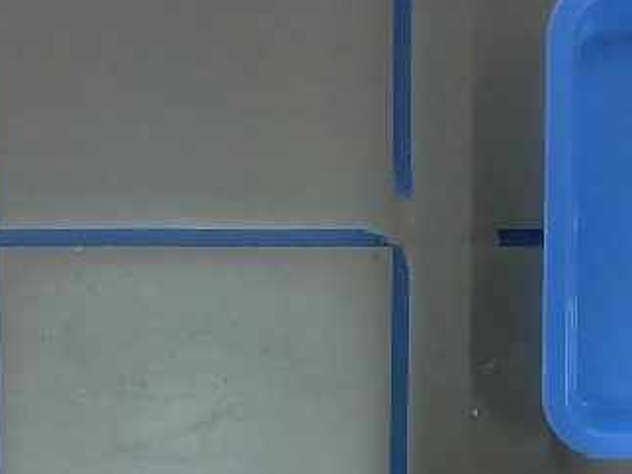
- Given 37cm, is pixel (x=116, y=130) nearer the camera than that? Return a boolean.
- false
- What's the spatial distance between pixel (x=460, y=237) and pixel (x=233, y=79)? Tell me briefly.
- From pixel (x=460, y=237) to pixel (x=233, y=79) it is 16.0cm.
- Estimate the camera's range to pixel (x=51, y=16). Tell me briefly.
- The distance from the camera to pixel (x=51, y=16) is 54.2cm.
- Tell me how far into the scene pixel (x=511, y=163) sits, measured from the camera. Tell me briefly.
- The camera depth at pixel (x=511, y=163) is 52.7cm.
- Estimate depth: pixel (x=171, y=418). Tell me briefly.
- The camera's distance to pixel (x=171, y=418) comes out to 53.5cm.
